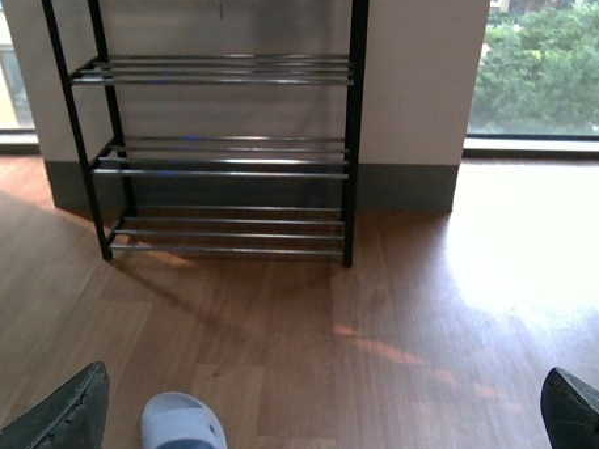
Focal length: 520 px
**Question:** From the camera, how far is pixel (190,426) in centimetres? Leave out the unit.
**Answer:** 66.3

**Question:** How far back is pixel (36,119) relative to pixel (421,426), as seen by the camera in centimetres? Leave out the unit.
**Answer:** 49.7

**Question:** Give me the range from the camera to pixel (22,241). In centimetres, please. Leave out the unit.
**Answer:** 111.5

